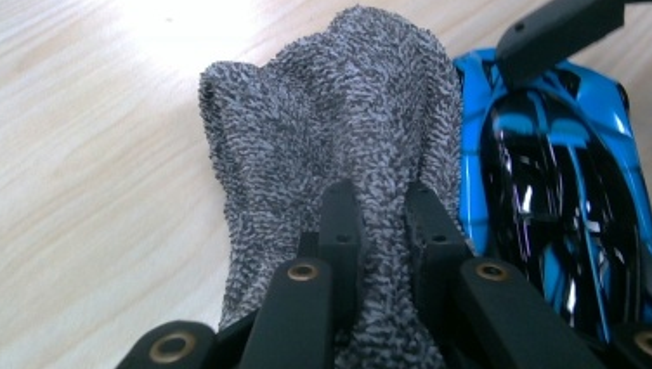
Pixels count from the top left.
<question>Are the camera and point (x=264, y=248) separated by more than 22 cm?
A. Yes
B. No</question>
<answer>B</answer>
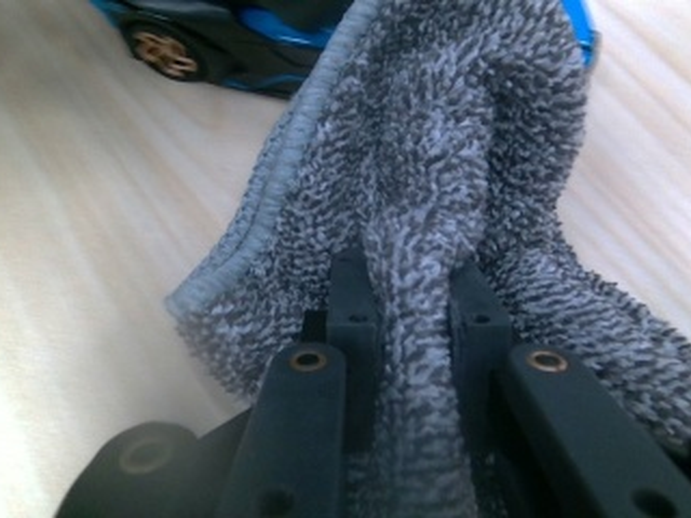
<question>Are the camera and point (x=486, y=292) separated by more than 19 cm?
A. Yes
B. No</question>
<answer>B</answer>
